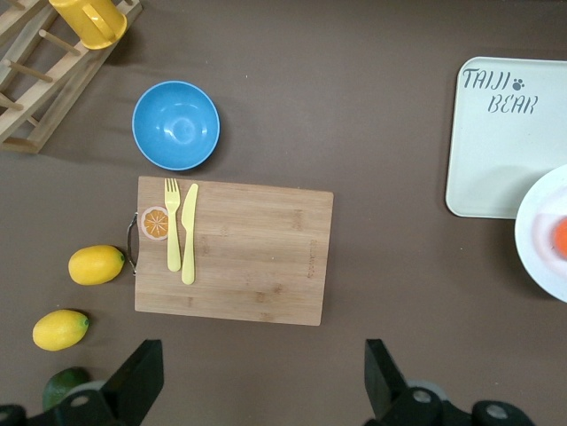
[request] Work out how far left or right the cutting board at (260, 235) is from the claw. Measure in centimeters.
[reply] left: 3.4 cm
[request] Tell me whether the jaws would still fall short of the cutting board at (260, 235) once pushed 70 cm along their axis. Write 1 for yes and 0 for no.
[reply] 0
